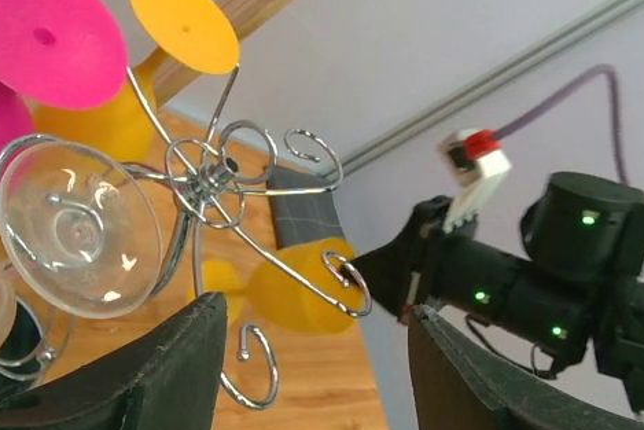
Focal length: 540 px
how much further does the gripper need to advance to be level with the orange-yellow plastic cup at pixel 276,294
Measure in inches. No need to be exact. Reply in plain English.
Looking down the gripper's axis, the fingertips are behind the orange-yellow plastic cup at pixel 276,294 by 8 in.
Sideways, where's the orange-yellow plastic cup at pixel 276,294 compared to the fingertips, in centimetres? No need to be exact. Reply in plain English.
Lining my fingers up with the orange-yellow plastic cup at pixel 276,294 takes a sideways move of 4 cm left.
